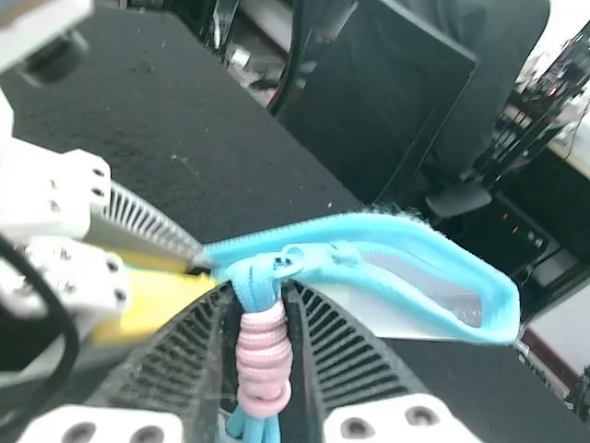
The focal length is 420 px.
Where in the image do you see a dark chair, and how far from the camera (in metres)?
[387, 102], 0.700 metres

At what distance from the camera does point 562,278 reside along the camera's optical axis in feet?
5.004

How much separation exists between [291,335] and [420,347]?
0.318 metres

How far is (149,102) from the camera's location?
49.4 centimetres

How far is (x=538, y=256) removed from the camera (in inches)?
59.50

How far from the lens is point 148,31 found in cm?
60.9

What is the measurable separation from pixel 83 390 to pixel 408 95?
60.8cm

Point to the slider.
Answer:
(285, 264)

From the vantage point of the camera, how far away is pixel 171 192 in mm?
407

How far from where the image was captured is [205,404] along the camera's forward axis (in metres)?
0.087

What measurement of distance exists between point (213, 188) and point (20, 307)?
13.07 inches

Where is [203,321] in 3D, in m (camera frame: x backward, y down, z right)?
(-0.110, 0.027, -0.023)

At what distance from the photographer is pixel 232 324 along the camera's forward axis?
0.122 m

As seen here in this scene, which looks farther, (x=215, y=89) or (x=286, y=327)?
(x=215, y=89)

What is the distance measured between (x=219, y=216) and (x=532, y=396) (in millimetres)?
360

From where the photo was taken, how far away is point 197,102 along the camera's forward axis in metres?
0.534

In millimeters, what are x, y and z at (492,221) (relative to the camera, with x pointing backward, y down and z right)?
(-1543, 17, 751)

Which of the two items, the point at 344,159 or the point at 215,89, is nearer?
the point at 215,89

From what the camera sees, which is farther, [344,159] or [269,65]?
[269,65]
